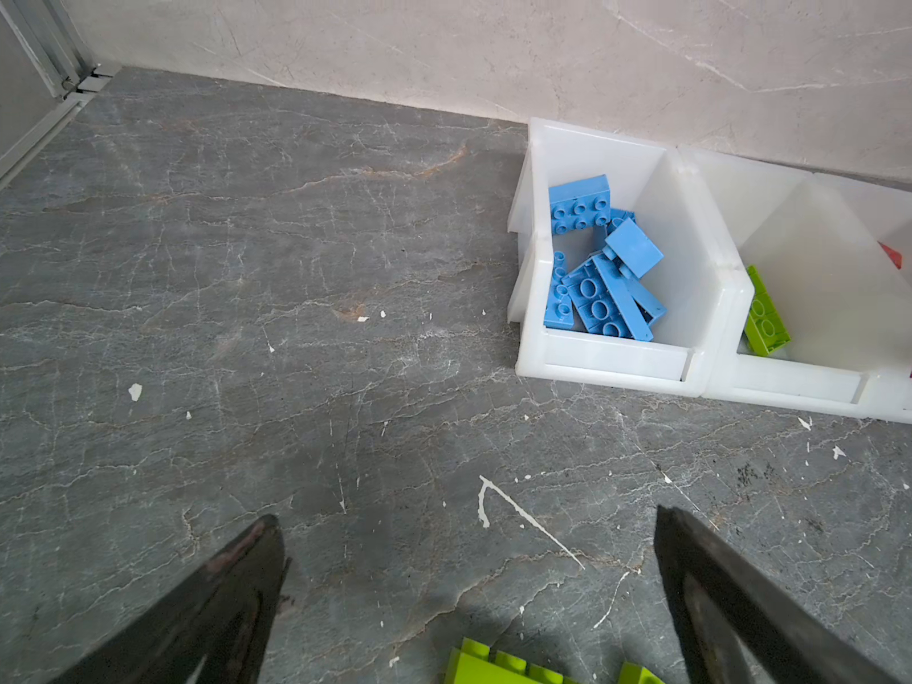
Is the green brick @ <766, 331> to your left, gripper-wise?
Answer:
no
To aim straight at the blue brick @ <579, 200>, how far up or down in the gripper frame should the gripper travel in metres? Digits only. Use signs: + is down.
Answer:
-0.033
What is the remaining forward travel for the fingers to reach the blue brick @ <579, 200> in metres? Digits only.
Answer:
0.246
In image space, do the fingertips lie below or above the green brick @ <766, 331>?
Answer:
below
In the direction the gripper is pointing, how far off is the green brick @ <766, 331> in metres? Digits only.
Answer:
0.198
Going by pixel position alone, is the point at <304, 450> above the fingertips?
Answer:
yes
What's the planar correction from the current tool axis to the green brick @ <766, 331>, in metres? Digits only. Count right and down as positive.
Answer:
(0.228, 0.050)
